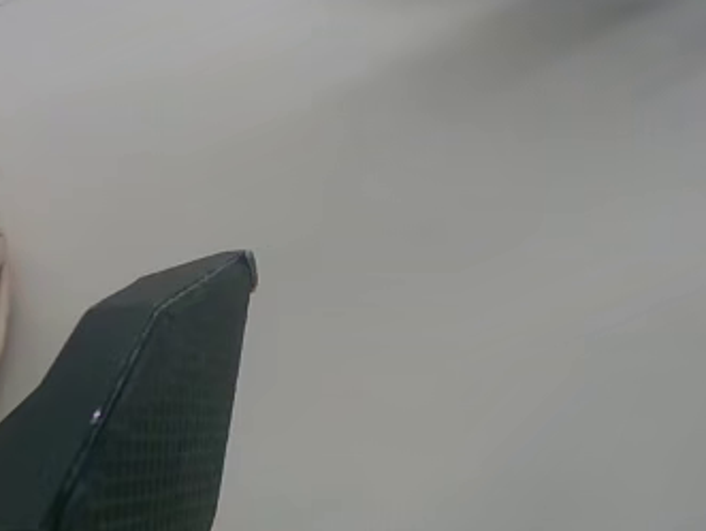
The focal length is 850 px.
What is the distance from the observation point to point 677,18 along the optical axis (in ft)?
1.296

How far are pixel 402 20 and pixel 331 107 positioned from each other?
0.321ft

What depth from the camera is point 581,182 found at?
28.1 centimetres

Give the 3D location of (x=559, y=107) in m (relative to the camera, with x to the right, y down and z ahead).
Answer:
(0.083, -0.063, 0.327)

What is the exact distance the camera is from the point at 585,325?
8.82 inches

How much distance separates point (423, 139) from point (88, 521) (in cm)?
26.1

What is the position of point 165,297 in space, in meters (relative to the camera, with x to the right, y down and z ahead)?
(-0.017, 0.003, 0.081)

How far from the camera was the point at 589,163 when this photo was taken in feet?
0.956

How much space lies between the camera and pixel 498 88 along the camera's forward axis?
0.342 m

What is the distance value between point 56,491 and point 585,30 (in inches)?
14.78

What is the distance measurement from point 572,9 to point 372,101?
0.140m

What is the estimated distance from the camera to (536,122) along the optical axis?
1.044 feet

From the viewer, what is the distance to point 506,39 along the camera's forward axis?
1.258ft

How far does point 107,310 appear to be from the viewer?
3.17 inches

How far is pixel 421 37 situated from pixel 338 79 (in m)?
0.058

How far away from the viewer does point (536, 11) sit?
1.347ft

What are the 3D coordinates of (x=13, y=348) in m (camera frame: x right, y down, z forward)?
(-0.087, 0.021, 0.228)
